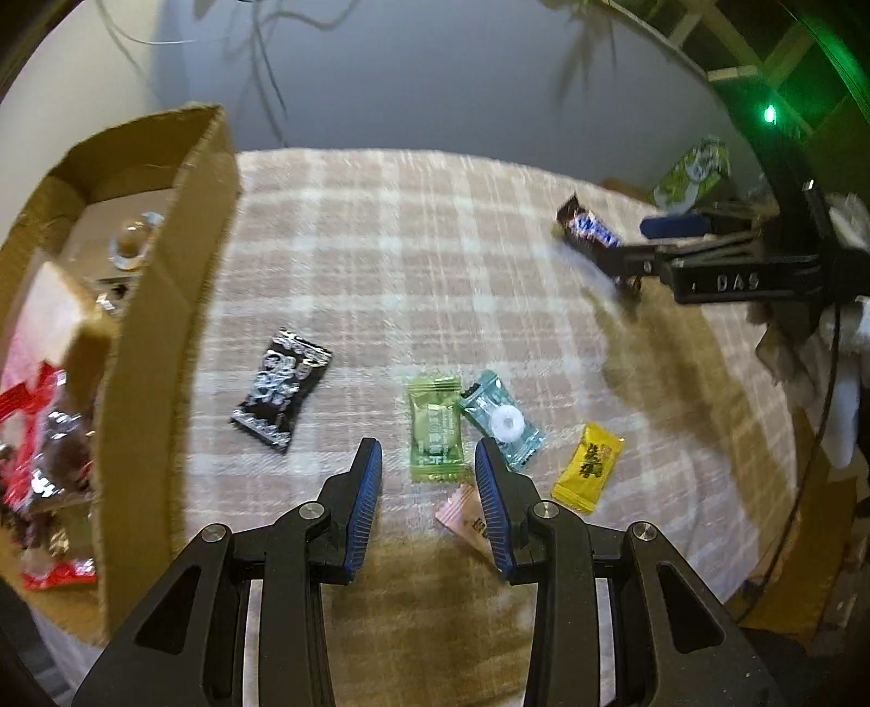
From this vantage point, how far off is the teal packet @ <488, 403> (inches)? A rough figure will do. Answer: 6in.
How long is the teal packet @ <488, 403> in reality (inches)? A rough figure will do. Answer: 2in.
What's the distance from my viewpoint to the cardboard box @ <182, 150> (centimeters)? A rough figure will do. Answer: 13cm.
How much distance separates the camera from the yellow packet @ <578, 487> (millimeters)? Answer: 153mm.
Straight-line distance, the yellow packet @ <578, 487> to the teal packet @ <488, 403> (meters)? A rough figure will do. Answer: 0.07m.
